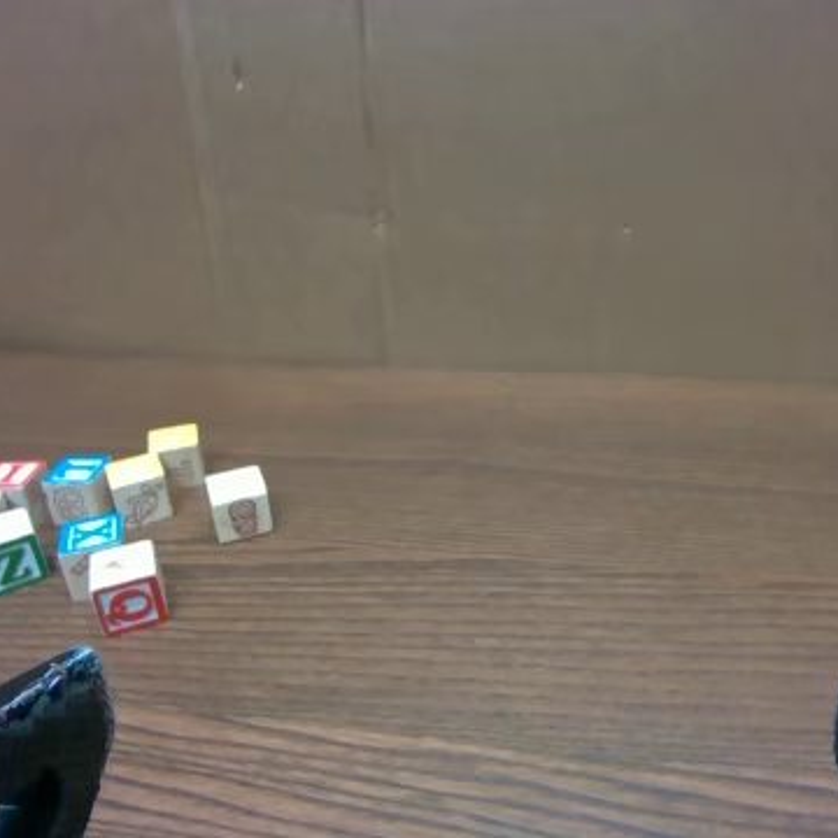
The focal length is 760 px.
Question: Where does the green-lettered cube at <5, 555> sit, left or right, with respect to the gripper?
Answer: I'd say left.

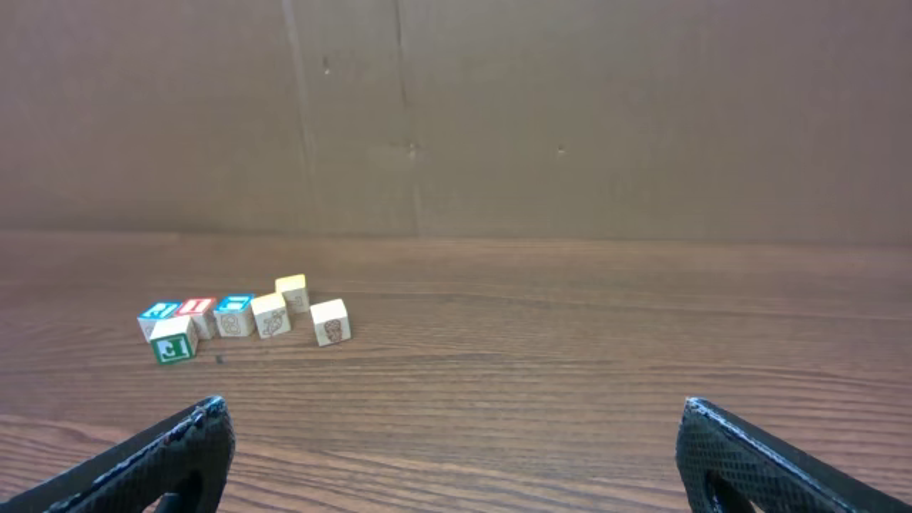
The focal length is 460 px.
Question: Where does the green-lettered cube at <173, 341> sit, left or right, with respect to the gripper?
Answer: I'd say left.

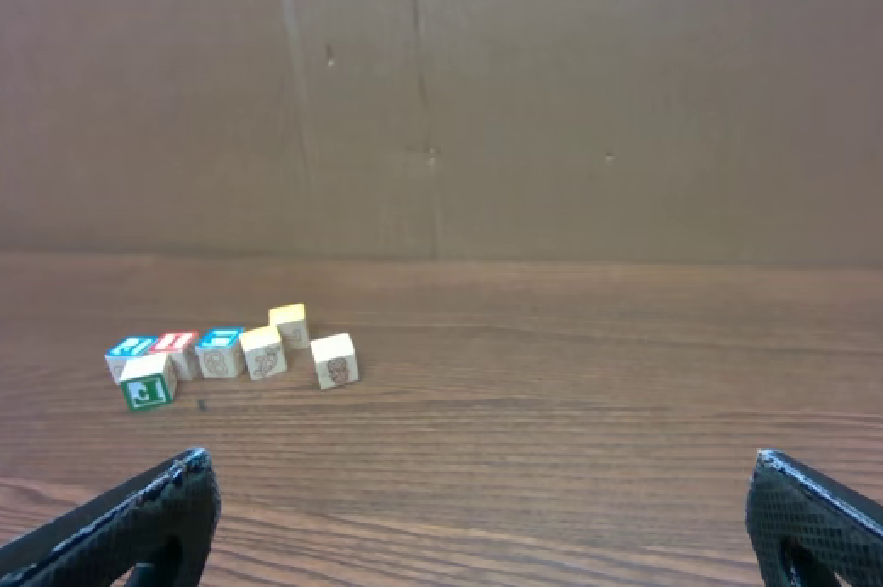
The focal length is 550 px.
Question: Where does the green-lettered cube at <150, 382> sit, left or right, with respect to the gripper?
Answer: I'd say left.

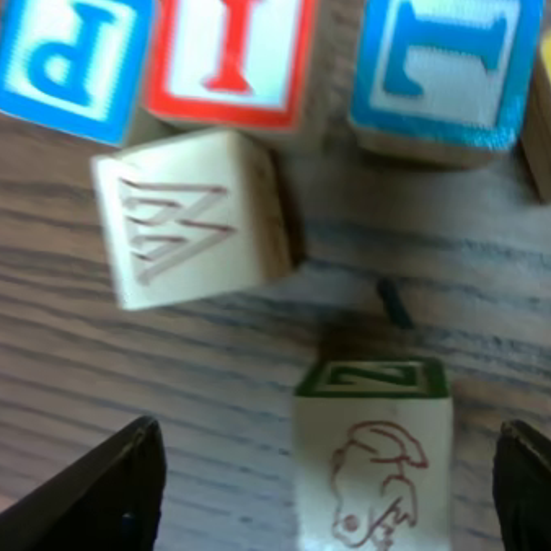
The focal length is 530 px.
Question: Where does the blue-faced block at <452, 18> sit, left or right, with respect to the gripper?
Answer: I'd say right.

